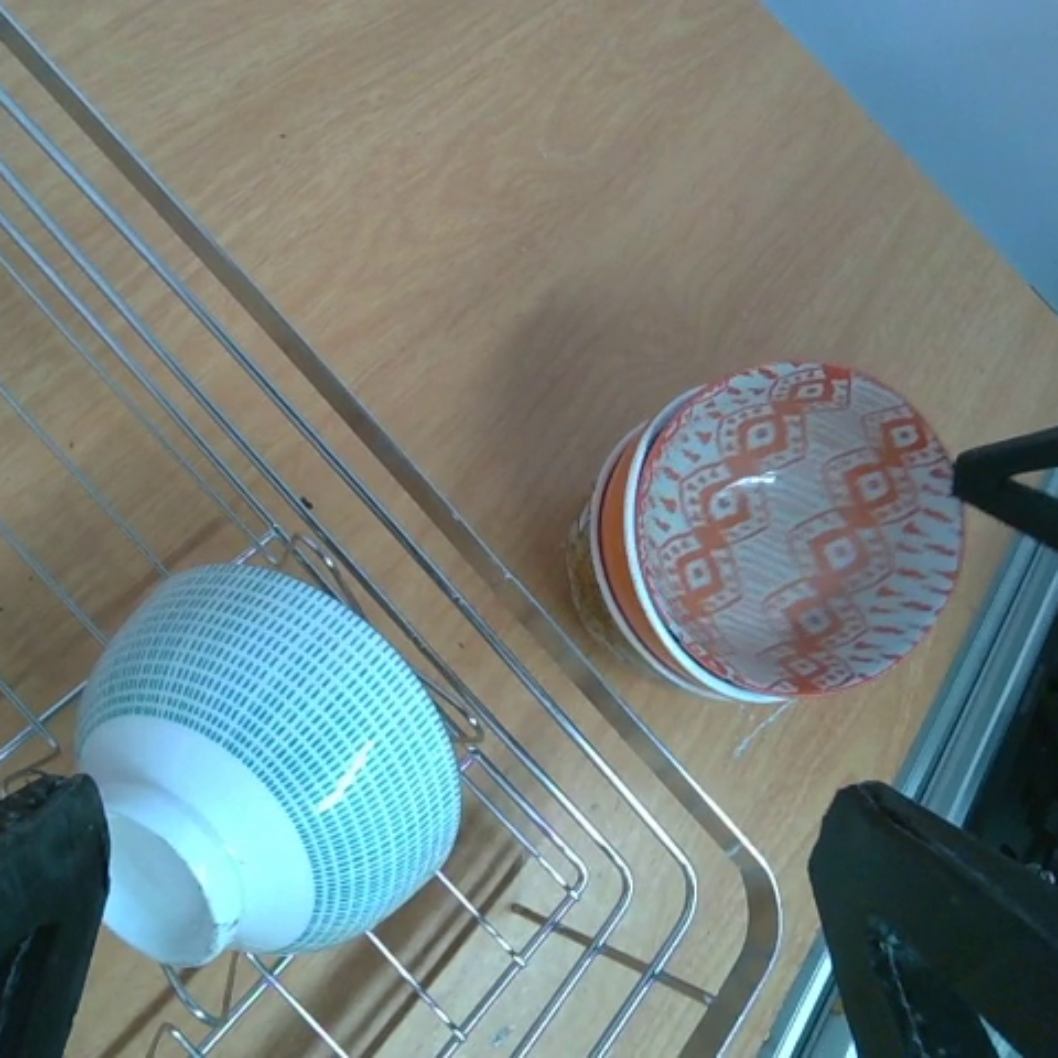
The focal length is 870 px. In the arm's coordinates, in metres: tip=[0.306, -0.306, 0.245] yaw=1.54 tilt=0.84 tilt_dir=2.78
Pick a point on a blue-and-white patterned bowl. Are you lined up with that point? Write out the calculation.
Blue-and-white patterned bowl: pixel (267, 754)
Where the gripper would land if lowered straight down: (286, 820)
Error right in the picture ≈ -0.005 m
Error up in the picture ≈ 0.014 m
Picture right, in the arm's axes = (cos(yaw), sin(yaw)) = (cos(1.54), sin(1.54)) = (0.031, 1.000)
Picture up, in the arm's axes = (-sin(yaw), cos(yaw)) = (-1.000, 0.031)
Move = error right × picture right + error up × picture up = -0.005 × (0.031, 1.000) + 0.014 × (-1.000, 0.031) = (-0.014, -0.005) m
Target = tip + move = (0.306, -0.306) + (-0.014, -0.005) = (0.292, -0.311) m
Length of the move = √((-0.014)² + (-0.005)²) = 0.015 m
Lined up (within 0.02 m)? 0.015 < 0.02, so yes
